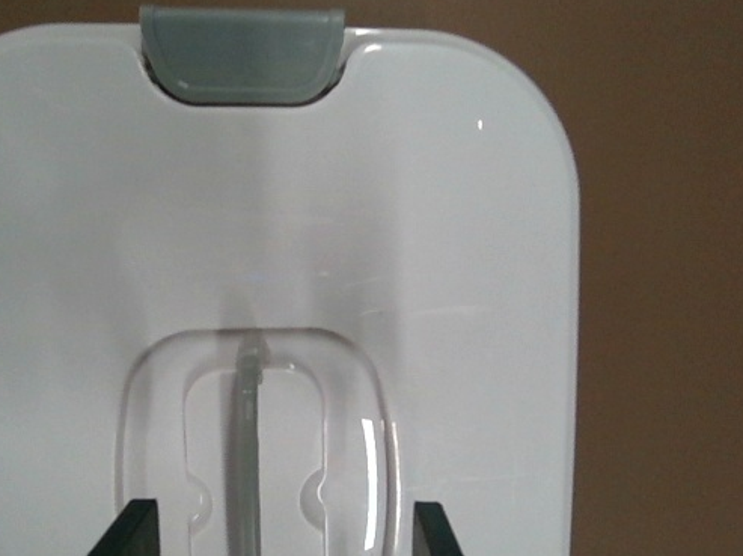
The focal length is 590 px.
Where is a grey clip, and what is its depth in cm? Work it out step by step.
Location: (211, 54)
Edges: (145, 54), (338, 59)
Span in pixels = √((338 - 145)² + (59 - 54)²) = 193 px
Real span ≈ 6.1 cm
Distance = focal length · real span / span in pixels = 590 · 6.1 / 193 = 18.6 cm
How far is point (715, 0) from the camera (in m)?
0.35
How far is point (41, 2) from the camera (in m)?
0.32
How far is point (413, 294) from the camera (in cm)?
20.2
